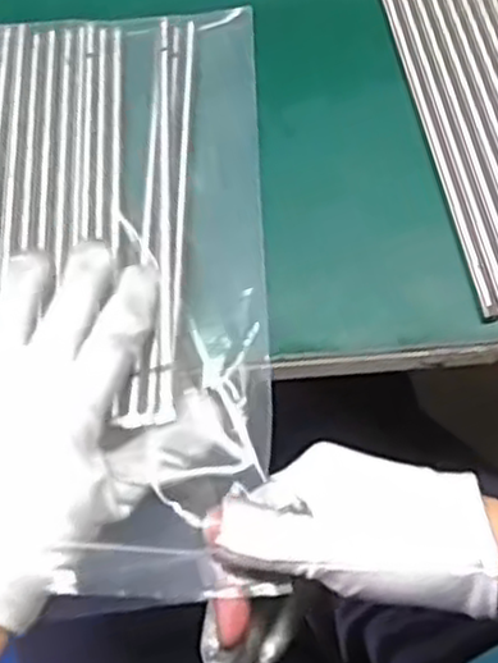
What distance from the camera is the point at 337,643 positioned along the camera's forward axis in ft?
1.795

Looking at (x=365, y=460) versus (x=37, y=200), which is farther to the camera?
(x=37, y=200)

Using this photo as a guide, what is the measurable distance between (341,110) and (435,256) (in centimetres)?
9.4

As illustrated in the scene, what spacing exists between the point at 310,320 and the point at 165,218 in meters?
0.086

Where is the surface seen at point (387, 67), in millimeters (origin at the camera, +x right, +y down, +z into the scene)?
(74, -141, 450)

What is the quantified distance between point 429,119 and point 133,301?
17.7 centimetres

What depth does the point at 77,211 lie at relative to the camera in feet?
1.399

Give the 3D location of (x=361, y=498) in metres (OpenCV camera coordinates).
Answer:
(0.045, 0.065, 0.362)

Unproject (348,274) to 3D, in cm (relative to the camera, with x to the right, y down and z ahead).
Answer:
(4.7, -2.7, 41.3)

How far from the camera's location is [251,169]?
16.87 inches

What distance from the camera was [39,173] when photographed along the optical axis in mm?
435

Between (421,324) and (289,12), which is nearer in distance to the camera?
(421,324)

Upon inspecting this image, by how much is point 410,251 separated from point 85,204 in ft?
0.527

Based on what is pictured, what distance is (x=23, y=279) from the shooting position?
40.2 centimetres

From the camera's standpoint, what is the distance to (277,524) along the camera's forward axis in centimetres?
35.0

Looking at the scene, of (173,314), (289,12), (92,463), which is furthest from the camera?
(289,12)

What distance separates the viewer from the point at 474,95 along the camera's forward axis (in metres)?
0.439

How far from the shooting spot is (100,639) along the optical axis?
1.698ft

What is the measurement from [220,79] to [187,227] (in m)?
0.088

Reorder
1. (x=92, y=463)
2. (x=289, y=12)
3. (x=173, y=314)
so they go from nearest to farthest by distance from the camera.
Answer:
(x=92, y=463) < (x=173, y=314) < (x=289, y=12)

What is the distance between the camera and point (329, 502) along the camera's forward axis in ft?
1.177

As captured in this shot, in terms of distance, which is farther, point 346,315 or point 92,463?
point 346,315
